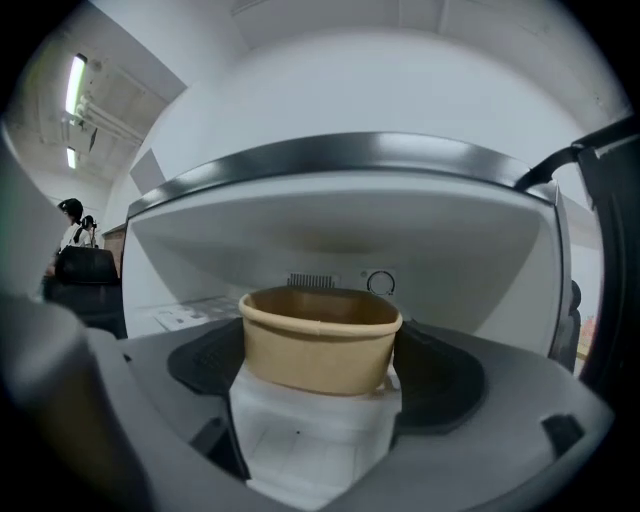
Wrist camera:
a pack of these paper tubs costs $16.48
Input: Find the distance between the tan paper container at (x=320, y=341) and the camera. Reply in plain English.
Output: It's roughly 6.1 cm from the lens.
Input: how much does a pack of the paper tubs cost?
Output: a pack of the paper tubs costs $16.48.
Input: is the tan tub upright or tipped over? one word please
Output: upright
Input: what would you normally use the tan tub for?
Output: holding food
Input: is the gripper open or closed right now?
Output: open, around the tub
